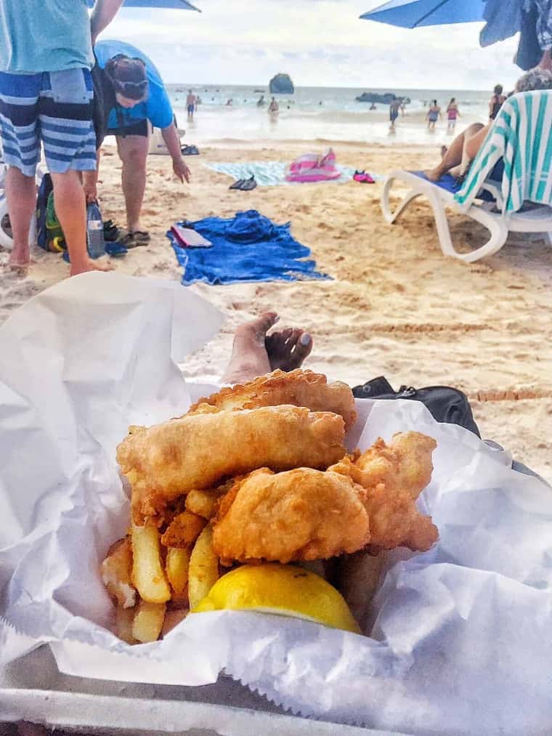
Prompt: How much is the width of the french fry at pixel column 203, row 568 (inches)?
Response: Maybe 0.5 inches.

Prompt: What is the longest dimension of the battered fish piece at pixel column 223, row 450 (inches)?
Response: It's about 4.4 inches long.

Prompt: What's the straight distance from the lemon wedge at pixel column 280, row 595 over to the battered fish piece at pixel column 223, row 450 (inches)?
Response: Around 3.3 inches, point to point.

